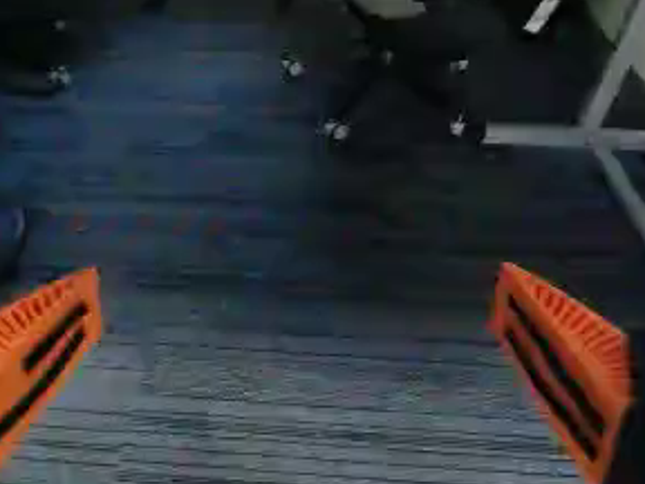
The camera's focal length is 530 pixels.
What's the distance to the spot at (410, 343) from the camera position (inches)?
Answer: 45.9 in.
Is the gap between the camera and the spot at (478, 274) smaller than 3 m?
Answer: Yep.
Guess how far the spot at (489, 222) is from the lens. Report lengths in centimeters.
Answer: 139.4 cm.
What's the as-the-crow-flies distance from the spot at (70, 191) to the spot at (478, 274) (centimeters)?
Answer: 104.2 cm.
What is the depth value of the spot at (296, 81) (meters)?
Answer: 1.770 m.
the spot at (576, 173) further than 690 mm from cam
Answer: Yep.
